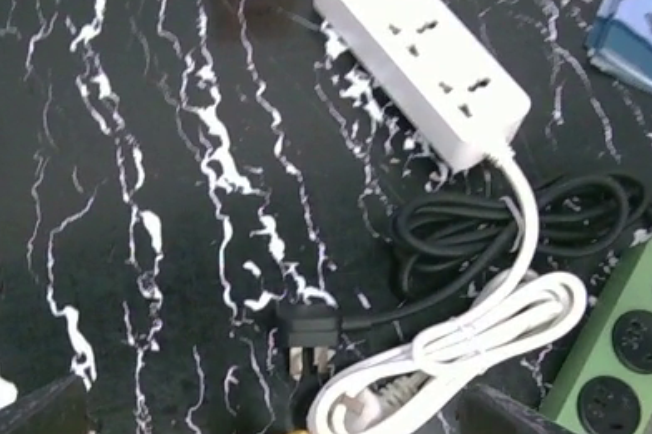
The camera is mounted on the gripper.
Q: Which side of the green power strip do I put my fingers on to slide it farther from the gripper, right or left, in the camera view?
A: left
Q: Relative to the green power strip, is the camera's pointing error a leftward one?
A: yes
